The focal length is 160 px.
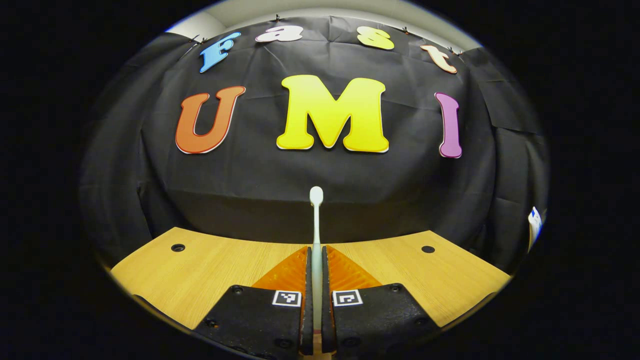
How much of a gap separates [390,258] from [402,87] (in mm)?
644

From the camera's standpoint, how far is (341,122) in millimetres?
422

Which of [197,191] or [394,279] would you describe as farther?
[197,191]

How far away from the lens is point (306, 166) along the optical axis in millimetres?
429

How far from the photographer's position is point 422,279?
26.2 centimetres

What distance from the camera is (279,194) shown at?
42.5cm

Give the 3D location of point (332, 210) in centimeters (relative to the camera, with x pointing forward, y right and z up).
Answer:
(44.6, 3.9, -8.6)

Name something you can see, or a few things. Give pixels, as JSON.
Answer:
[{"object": "toothbrush", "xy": [316, 225]}]

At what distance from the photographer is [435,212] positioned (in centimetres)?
49.5

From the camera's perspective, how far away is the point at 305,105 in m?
0.42

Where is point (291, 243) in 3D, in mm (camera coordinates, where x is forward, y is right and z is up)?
(455, -84, -208)

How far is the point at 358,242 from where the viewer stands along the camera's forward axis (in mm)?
475

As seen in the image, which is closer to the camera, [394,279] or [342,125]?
[394,279]

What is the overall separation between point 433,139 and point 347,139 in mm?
309

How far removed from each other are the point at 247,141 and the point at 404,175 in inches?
19.27

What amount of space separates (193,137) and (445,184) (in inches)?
36.14

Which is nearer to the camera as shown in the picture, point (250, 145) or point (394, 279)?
point (394, 279)

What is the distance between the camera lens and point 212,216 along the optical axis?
1.371 ft
